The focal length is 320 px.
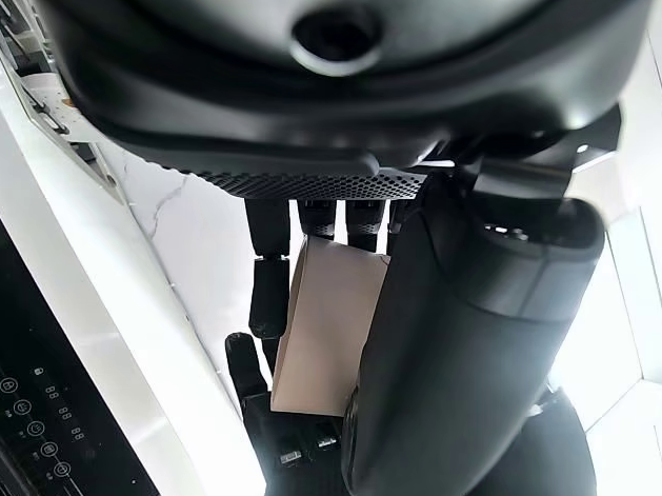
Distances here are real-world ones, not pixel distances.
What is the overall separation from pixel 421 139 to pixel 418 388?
5.2 cm

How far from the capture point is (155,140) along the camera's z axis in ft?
0.187

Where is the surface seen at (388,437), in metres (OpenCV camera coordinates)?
(0.014, 0.047, 0.077)

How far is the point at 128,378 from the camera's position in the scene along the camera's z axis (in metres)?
0.313

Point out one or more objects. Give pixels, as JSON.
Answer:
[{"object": "cup", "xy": [323, 330]}]

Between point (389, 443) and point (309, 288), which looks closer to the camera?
point (389, 443)

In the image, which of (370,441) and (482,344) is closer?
(482,344)

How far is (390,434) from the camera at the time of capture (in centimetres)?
7.6

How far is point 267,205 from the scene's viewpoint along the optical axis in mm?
139

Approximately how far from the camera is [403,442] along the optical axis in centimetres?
7.5

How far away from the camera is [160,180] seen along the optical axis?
2.587ft

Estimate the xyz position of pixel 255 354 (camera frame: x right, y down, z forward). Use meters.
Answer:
(-0.042, 0.059, 0.177)

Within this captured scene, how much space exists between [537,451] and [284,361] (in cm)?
9.4

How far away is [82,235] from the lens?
12.17 inches

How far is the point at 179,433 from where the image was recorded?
32.5 centimetres

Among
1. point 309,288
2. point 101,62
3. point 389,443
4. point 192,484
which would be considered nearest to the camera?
point 101,62

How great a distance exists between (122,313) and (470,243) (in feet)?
1.144

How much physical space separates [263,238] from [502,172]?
0.113 meters
